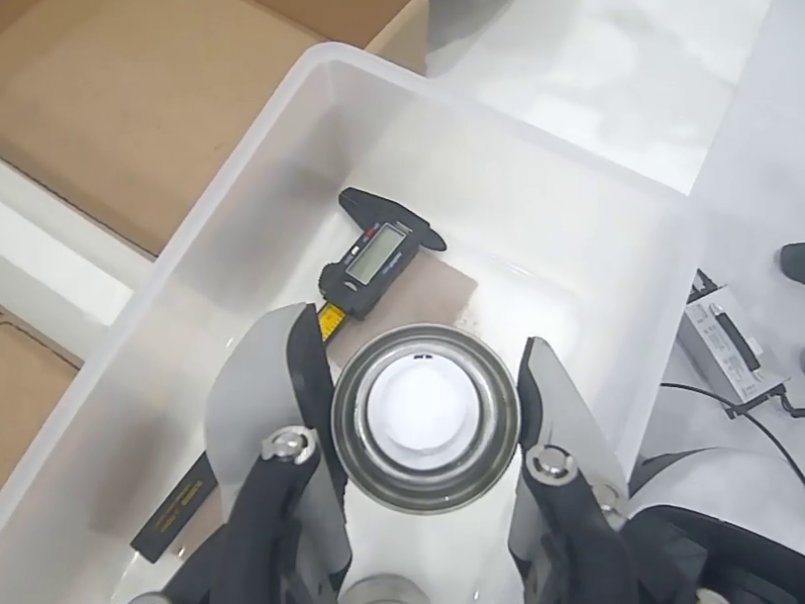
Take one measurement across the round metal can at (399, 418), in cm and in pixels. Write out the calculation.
True span ≈ 4.3 cm
Opposite edges: (331, 418), (519, 418)
Span in pixels = 519 − 331 = 188 px
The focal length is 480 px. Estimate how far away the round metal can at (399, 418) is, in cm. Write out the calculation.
Distance = focal length × true span / span in pixels = 480 × 4.3 / 188 = 11.0 cm
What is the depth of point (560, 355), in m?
0.285
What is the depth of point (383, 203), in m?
0.291
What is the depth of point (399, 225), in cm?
28.5
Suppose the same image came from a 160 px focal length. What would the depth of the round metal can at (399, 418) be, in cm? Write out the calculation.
Distance = focal length × true span / span in pixels = 160 × 4.3 / 188 = 3.7 cm
